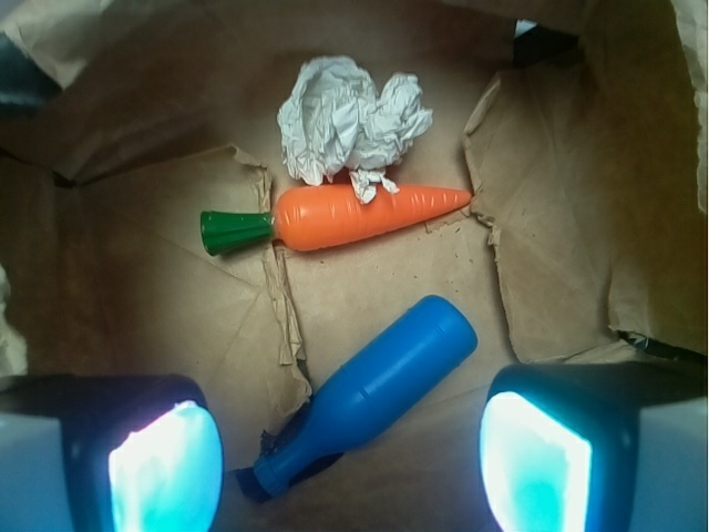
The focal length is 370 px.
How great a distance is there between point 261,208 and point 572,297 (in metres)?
0.16

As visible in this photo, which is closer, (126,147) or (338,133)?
(338,133)

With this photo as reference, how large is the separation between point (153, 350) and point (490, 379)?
16.6 cm

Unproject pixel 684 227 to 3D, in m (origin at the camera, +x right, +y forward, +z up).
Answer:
(0.143, 0.137, 0.018)

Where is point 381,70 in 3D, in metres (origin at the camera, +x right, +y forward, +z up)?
(0.022, 0.178, 0.100)

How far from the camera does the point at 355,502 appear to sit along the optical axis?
0.17 metres

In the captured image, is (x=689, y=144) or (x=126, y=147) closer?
(x=689, y=144)

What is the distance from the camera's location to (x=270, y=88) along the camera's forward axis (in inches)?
6.73

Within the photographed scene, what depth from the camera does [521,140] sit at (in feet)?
0.59

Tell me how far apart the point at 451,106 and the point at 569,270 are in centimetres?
10.4

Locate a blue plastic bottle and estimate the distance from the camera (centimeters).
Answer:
(377, 391), 15.1 centimeters

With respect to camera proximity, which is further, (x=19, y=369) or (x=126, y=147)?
(x=126, y=147)

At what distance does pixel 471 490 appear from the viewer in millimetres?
176

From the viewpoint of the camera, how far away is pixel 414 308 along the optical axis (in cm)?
16.3

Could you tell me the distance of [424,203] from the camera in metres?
0.17

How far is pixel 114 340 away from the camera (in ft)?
0.57

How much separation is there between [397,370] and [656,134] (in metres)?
0.14

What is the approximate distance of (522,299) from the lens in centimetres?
17.8
